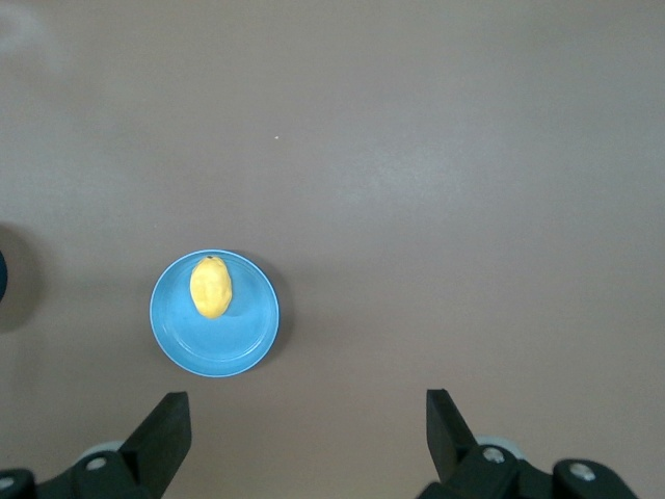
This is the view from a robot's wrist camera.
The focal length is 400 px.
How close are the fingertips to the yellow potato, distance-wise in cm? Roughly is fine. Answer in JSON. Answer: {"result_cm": 43}
